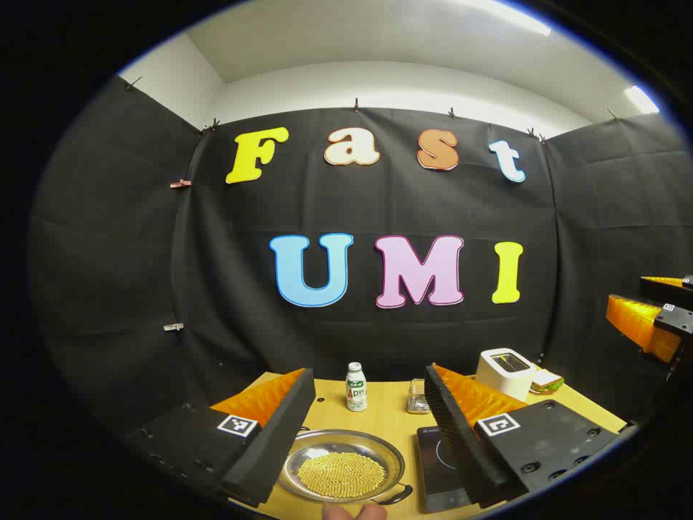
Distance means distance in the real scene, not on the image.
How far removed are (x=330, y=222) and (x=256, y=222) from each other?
12.93 inches

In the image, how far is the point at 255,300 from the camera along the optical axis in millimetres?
916

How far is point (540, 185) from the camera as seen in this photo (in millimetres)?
820

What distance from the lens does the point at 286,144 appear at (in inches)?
37.78

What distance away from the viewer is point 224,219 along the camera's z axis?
3.100 feet

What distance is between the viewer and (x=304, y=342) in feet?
2.953

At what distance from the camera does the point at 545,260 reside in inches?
31.75

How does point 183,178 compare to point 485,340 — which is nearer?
point 485,340

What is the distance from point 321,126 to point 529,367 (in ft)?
4.482

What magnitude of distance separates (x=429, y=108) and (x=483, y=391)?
1381mm

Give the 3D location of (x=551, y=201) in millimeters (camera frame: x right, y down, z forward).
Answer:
(1059, -365, 811)

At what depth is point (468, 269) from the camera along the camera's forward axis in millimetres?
856

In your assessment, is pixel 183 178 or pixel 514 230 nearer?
pixel 514 230

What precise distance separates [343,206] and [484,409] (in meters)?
0.920

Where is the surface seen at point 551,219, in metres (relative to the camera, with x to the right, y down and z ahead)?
(1.024, -0.247, 0.809)

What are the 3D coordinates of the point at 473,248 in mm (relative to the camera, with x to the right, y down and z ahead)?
(530, -60, 859)

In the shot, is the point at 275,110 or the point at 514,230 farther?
the point at 275,110

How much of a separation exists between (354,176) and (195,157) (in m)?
0.941

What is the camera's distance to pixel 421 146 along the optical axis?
35.97 inches

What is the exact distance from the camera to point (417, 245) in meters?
0.892

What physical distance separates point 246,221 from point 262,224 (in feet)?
0.275
